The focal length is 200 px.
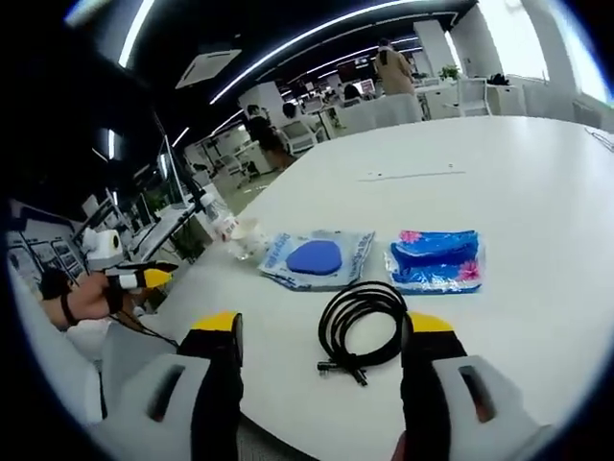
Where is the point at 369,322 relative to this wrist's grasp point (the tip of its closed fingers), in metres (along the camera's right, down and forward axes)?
(0.056, 0.065, 0.097)

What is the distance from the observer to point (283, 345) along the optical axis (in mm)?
242

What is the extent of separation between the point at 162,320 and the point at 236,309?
11.29 inches

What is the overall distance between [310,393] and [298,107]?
3.097m

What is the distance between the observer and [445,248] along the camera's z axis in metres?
0.225

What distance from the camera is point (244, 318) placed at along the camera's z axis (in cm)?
30.7

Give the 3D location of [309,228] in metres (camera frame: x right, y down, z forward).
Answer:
(-0.014, 0.006, 0.456)

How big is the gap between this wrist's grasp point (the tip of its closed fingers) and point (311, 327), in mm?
150

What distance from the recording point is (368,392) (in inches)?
6.01

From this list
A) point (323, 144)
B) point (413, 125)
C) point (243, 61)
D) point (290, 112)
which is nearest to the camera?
point (413, 125)

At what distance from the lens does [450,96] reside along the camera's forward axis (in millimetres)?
1874

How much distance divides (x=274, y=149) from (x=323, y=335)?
3.945 meters

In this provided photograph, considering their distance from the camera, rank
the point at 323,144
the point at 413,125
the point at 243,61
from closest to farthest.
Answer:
the point at 413,125
the point at 323,144
the point at 243,61

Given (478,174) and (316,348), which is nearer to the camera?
(316,348)

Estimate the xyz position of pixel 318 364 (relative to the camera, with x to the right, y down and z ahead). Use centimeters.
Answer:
(0.4, 16.2, 19.6)

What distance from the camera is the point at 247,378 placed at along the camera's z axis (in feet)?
0.684

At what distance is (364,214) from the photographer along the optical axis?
1.354 feet

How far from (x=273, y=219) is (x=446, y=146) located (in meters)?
0.586

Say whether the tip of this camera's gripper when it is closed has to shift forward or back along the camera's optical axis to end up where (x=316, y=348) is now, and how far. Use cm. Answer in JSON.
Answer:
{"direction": "forward", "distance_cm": 9.5}

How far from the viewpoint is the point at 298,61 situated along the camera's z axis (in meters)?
3.598

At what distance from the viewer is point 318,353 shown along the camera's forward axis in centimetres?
21.5

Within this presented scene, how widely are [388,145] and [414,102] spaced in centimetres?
52.0

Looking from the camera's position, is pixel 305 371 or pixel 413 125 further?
pixel 413 125

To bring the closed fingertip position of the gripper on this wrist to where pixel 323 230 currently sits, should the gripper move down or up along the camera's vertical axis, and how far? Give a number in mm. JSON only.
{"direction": "up", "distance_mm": 46}

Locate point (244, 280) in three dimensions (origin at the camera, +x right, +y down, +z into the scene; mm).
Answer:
(-149, 116, 393)

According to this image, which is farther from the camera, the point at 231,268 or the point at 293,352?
the point at 231,268
